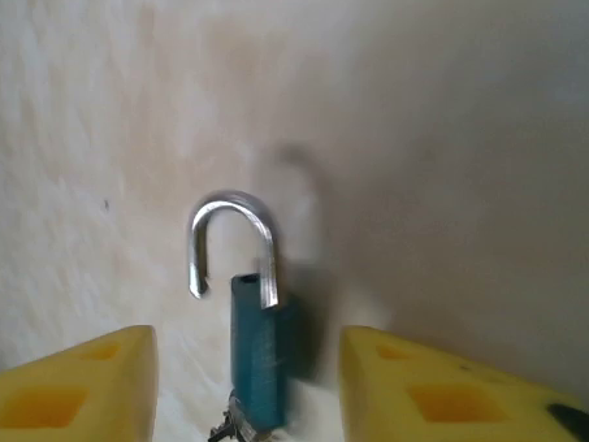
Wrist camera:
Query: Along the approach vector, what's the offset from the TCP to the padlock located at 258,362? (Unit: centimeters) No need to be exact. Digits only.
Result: 1
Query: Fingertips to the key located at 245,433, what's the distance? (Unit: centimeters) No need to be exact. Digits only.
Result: 3
